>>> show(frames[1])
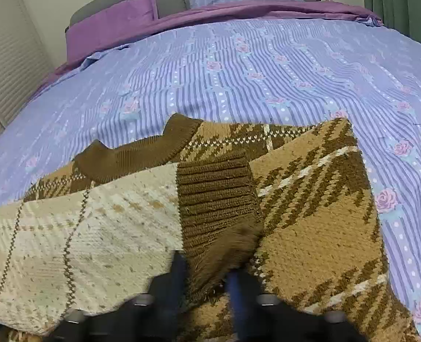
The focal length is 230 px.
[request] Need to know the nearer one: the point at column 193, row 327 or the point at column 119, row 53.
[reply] The point at column 193, row 327.
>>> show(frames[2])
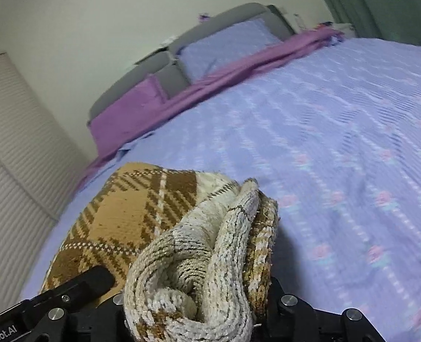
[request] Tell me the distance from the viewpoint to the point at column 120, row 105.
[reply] 59.7 inches.
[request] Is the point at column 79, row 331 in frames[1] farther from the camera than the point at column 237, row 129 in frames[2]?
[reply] No.
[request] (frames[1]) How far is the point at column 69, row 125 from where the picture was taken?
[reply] 12.0 inches.
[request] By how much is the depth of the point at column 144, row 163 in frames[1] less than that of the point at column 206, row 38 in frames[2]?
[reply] 47.3 inches.
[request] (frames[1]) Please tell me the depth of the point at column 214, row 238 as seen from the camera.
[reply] 4.5 inches.
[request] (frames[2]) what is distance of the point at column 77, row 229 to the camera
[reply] 5.3 inches.
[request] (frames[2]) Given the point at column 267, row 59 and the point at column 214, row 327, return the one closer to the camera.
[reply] The point at column 214, row 327.
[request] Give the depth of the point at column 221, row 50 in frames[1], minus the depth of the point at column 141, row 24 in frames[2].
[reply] -46.7 inches.
